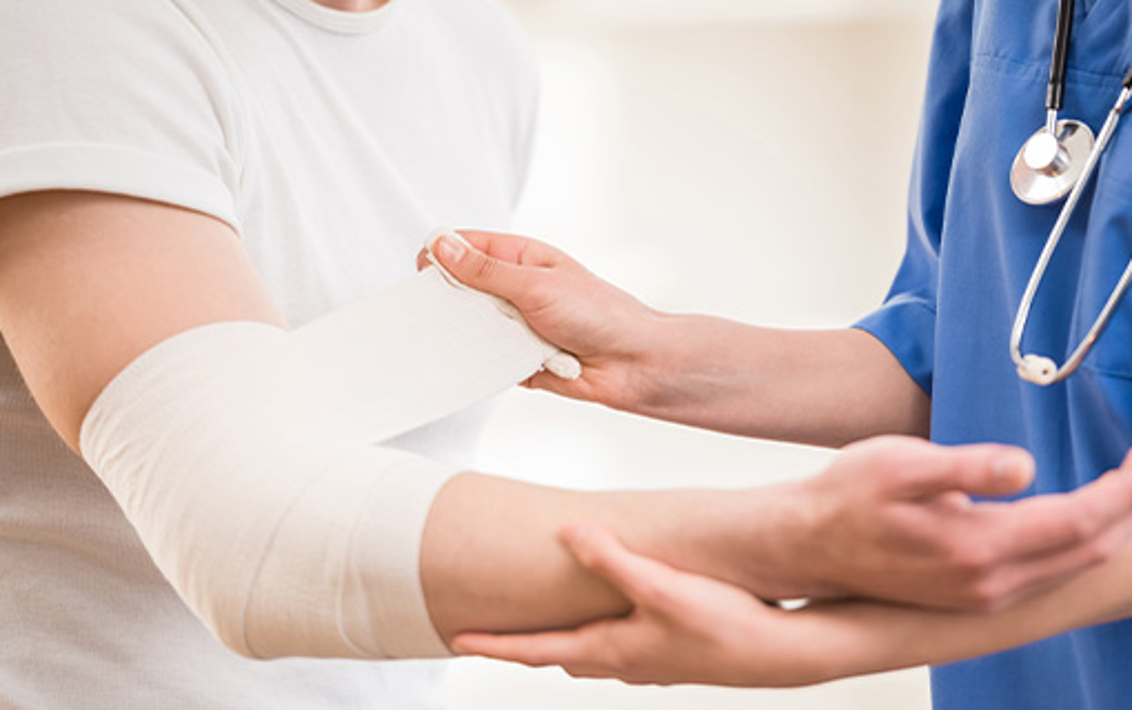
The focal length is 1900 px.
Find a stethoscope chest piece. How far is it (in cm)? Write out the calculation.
Position in the image: (1050, 163)
Endpoints: (1019, 198), (1086, 127)
Size in pixels = √((1086 − 1019)² + (198 − 127)²) = 98 px
Actual size ≈ 4.6 cm
Depth = focal length × actual size ÷ size in pixels = 1900 × 4.6 ÷ 98 = 89.2 cm
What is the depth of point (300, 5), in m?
1.002
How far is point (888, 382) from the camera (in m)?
1.039
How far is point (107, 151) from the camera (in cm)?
80.7
